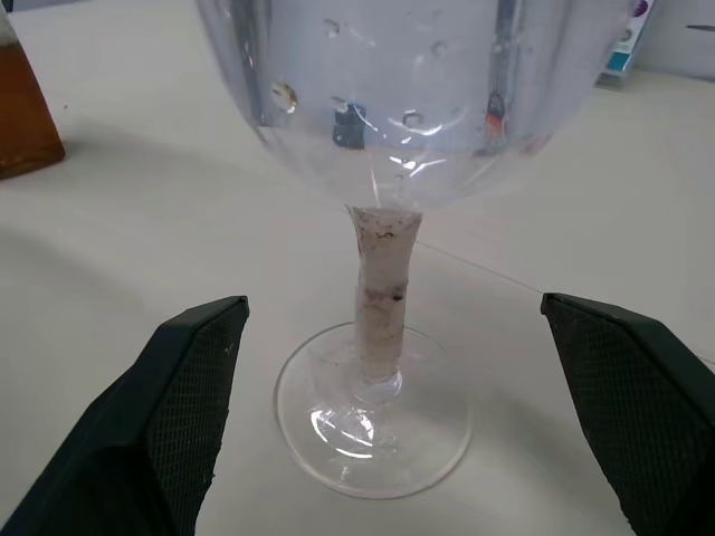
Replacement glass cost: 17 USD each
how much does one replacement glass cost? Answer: A replacement glass costs 17 USD.
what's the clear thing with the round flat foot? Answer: It's a stemmed glass, like a wine glass.
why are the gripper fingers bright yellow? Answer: They aren't yellow; the gripper fingers are black or very dark.
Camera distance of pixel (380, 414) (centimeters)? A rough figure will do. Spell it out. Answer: Fifteen centimetres
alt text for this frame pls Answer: A wrist-camera view of a stemmed glass on a pale tabletop, with dark gripper fingers on either side.
